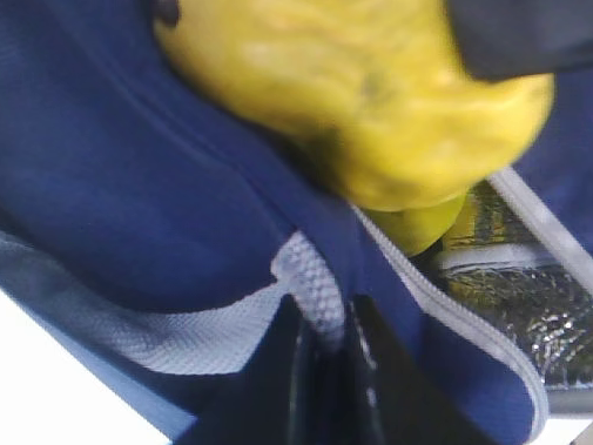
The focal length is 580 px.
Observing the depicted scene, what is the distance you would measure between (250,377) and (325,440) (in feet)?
0.10

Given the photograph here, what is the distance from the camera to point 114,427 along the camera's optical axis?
0.28 m

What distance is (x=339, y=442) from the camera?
0.353 ft

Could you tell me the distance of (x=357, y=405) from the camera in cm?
8.4

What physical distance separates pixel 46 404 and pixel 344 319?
8.48 inches

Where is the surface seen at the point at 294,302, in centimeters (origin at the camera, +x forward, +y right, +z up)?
(11.2, 0.0, -1.5)

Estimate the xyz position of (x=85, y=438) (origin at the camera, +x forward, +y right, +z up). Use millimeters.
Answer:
(274, -95, -97)

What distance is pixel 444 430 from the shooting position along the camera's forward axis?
0.239ft

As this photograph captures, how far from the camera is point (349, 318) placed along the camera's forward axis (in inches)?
4.13

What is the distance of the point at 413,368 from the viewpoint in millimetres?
89

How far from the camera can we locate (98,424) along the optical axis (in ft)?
0.91

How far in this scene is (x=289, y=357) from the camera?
0.299 feet

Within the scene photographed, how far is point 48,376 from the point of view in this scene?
27.3 centimetres

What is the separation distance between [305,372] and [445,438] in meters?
0.03

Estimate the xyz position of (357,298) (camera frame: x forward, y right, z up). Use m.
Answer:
(0.114, 0.012, -0.015)

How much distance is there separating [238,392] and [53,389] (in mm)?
221

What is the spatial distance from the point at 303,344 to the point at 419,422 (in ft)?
0.09
